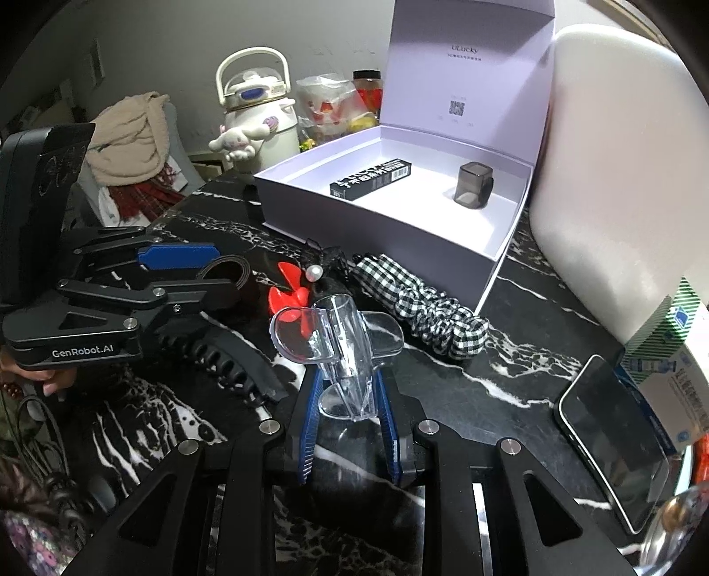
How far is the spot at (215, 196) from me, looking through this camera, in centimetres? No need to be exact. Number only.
34
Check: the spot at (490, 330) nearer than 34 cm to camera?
yes
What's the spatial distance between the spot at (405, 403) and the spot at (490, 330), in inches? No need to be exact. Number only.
5
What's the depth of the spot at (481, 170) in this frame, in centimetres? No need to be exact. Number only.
24
